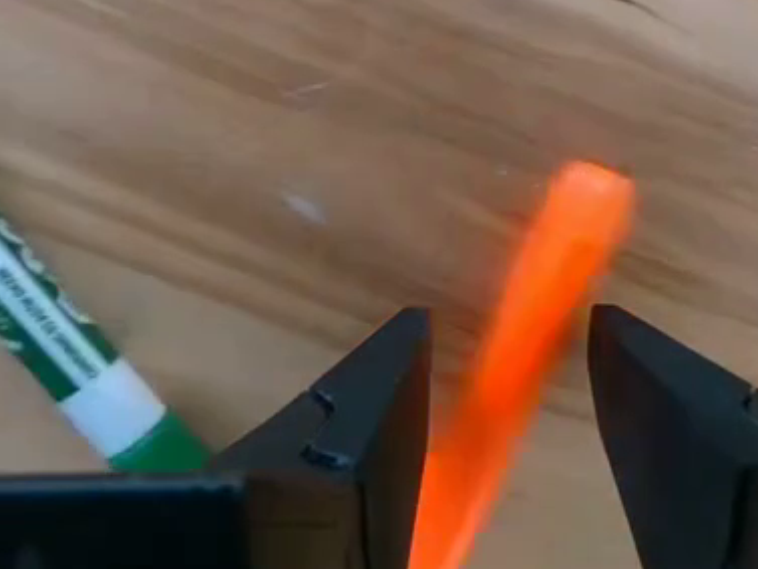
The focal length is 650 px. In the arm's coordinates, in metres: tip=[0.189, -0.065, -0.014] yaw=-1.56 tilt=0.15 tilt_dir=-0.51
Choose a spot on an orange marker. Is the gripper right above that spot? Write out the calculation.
Orange marker: at (527, 330)
Where the gripper would land: (515, 325)
Gap right in the image ≈ 0.003 m
Gap up in the image ≈ -0.001 m
Image right, in the arm's axes = (cos(yaw), sin(yaw)) = (cos(-1.56), sin(-1.56)) = (0.011, -1.000)
Image up, in the arm's axes = (-sin(yaw), cos(yaw)) = (1.000, 0.011)
Move = gap right × image right + gap up × image up = 0.003 × (0.011, -1.000) + (-0.001) × (1.000, 0.011) = (-0.001, -0.003) m
Goal = tip + move = (0.189, -0.065) + (-0.001, -0.003) = (0.188, -0.068) m
Distance to move = √((-0.001)² + (-0.003)²) = 0.003 m
Lined up (within 0.02 m)? 0.003 < 0.02, so yes
